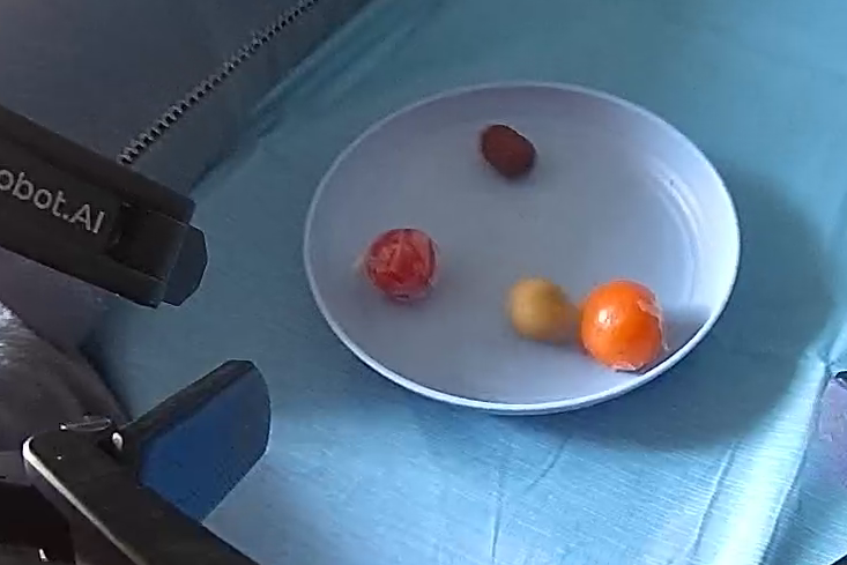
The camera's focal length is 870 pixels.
Question: If you had to point to where the plate located at (621, 196) isn't, would you point left or right of centre?
Answer: Left

Question: To slide the plate located at (621, 196) to the horizontal centre of the photo, which way should it move, left or right?
Answer: Left

